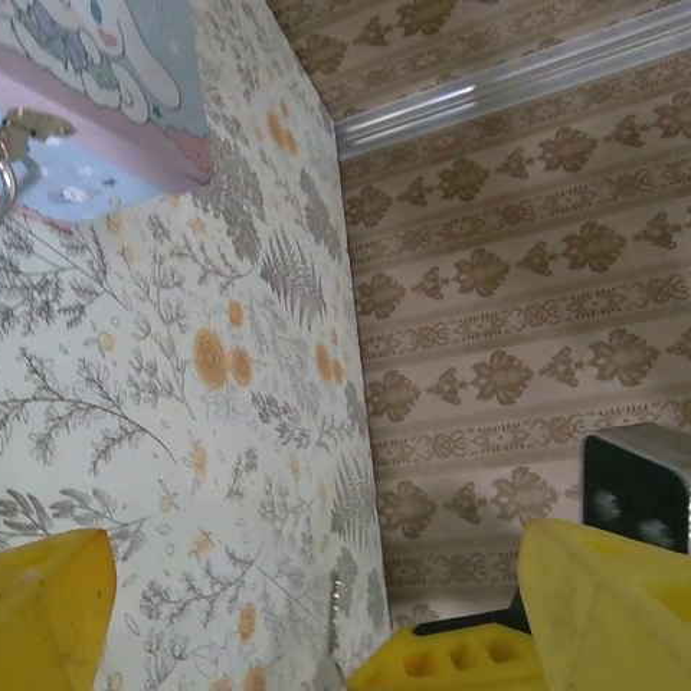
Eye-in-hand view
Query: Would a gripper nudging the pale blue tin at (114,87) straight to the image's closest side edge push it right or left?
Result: Left.
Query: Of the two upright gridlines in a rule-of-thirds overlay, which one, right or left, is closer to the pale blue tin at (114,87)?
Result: Left.
